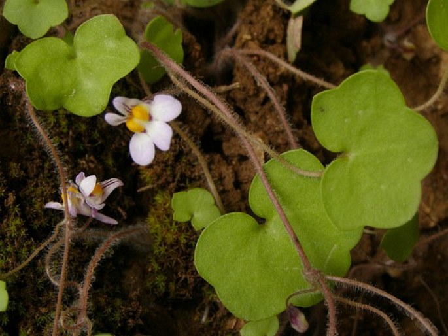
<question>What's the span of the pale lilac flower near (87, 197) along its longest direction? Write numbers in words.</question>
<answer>eleven millimetres</answer>
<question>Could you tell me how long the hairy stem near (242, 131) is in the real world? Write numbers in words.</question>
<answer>twenty-four millimetres</answer>
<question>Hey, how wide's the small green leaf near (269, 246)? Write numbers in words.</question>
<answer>twenty-two millimetres</answer>
